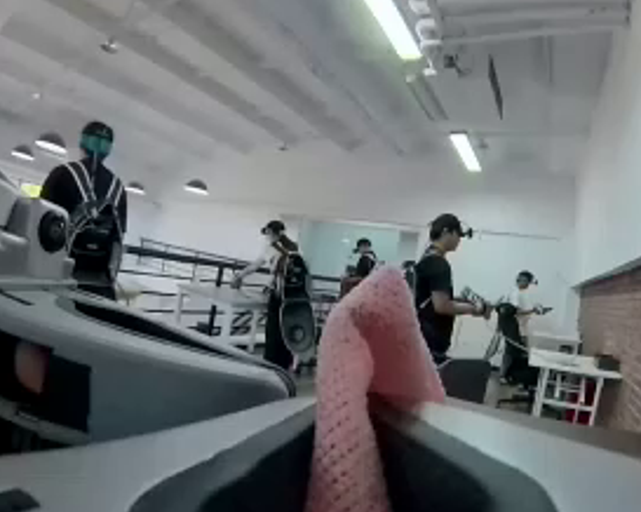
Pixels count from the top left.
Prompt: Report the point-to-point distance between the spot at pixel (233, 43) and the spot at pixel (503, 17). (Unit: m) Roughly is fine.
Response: 3.1 meters

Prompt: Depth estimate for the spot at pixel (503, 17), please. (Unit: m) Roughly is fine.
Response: 1.7 meters

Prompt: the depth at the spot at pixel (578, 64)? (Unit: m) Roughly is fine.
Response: 2.4 meters

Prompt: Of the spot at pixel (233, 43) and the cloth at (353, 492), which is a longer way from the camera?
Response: the spot at pixel (233, 43)

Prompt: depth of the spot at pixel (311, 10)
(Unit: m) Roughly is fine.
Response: 2.9 meters

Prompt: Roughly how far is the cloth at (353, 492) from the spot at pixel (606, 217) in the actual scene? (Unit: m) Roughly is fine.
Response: 3.2 meters

